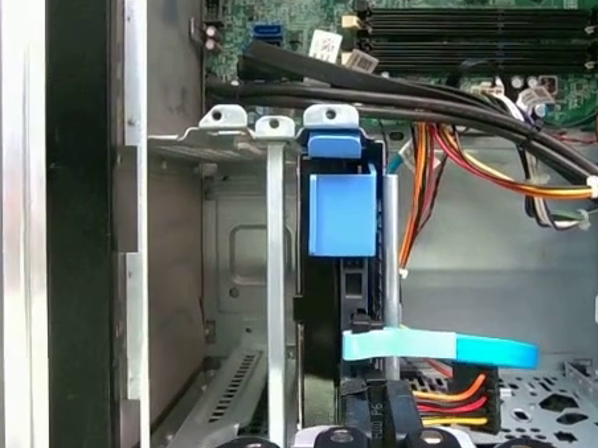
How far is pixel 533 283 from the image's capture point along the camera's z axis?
31.7 cm

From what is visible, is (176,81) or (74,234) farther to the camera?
(176,81)

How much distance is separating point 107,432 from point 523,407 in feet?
0.69

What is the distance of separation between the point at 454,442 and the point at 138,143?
11.8 centimetres

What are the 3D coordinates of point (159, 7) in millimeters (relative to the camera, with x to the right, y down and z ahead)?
(-63, -98, 235)

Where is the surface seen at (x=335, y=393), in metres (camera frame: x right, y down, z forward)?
(0.012, 0.055, 0.173)

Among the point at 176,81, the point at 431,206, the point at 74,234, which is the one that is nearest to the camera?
the point at 74,234

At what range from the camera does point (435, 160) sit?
0.32m

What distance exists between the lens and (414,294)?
1.058 ft

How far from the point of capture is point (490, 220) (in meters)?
0.32

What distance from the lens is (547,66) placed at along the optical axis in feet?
0.94

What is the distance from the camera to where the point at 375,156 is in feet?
0.57

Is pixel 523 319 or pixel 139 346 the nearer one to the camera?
pixel 139 346

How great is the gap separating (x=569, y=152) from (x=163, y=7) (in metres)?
0.20

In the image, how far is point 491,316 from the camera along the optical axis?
0.32m

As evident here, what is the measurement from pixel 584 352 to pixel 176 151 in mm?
271

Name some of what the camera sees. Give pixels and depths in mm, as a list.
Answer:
- upright disk (343,212): 165 mm

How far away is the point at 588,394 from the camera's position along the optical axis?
0.904ft
